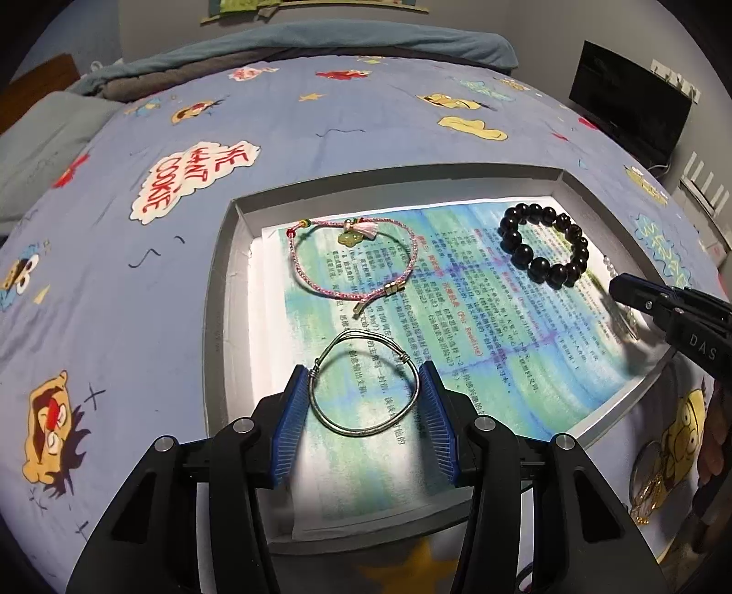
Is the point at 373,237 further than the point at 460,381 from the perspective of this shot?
Yes

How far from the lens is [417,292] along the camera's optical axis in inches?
6.25

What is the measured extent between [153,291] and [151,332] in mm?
34

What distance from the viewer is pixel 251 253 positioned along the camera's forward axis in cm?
17.4

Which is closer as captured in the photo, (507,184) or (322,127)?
(507,184)

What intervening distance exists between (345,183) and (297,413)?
0.478ft

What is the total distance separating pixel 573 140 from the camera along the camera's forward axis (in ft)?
1.209

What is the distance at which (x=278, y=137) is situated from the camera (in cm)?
27.9

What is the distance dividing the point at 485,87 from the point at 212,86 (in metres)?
0.695

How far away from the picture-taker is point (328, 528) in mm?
87

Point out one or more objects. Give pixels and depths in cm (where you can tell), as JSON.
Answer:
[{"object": "silver wire bangle", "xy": [366, 425]}, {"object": "black screen", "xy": [631, 105]}, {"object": "pink cord bracelet", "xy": [352, 260]}, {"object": "printed blue-green sheet", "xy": [503, 347], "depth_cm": 13.9}, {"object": "grey tray", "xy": [215, 292], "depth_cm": 12.4}]

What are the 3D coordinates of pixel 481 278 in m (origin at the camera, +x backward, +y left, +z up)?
(-0.166, -0.073, 0.015)

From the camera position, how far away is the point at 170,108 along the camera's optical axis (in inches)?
16.25

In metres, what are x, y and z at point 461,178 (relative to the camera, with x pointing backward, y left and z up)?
(-0.194, -0.074, 0.095)

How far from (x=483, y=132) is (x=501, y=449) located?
389 millimetres

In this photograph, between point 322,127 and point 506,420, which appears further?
point 322,127

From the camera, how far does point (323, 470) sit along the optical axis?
0.103 m

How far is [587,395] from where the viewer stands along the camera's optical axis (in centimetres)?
11.8
